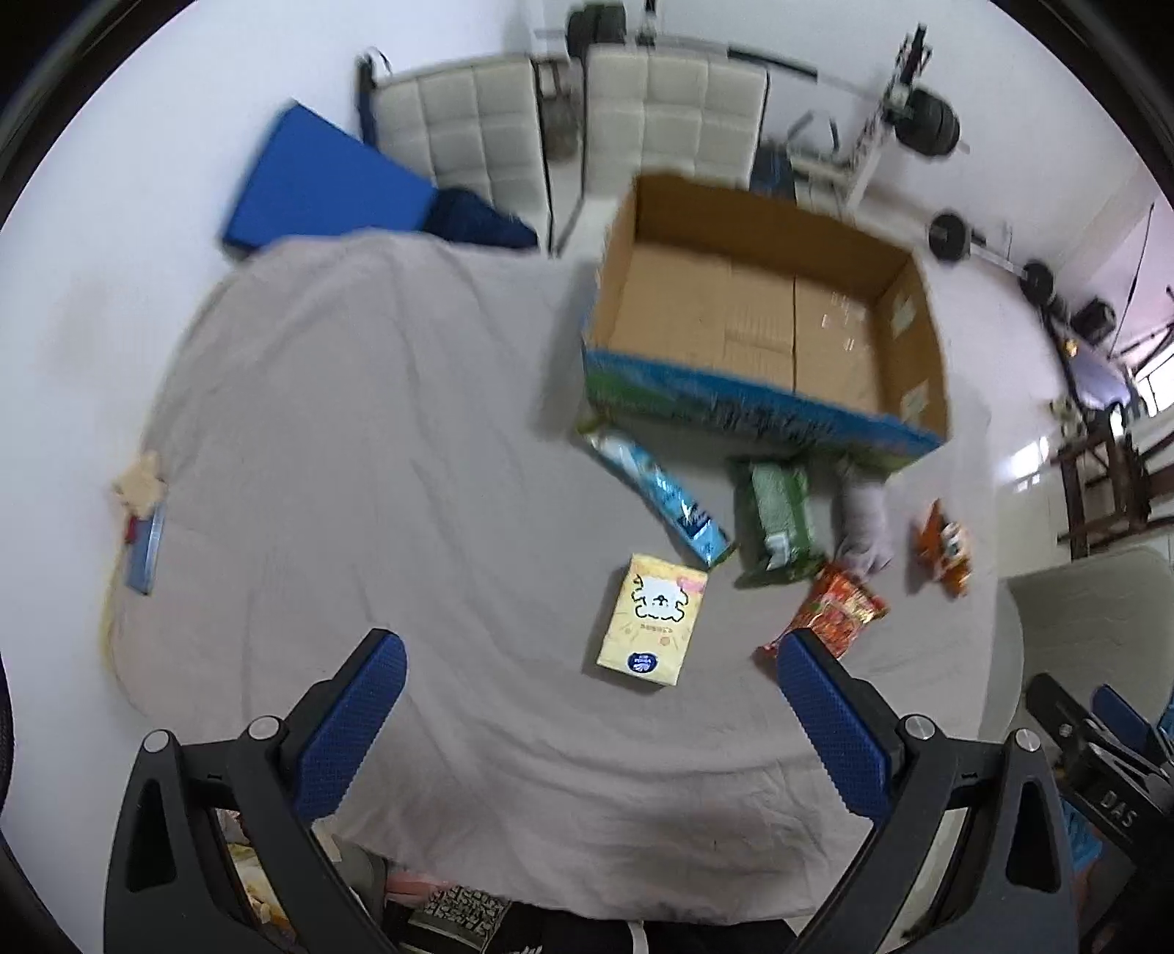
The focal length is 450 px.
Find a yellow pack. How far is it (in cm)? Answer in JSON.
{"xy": [652, 625], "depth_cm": 34.8}
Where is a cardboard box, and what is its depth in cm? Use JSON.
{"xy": [761, 324], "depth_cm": 42.9}
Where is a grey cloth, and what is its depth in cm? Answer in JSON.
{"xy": [365, 442], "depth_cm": 40.0}
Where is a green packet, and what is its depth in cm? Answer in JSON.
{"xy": [779, 522], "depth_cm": 37.4}
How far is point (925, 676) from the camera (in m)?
0.341
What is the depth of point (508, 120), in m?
0.634
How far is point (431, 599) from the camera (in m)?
0.366
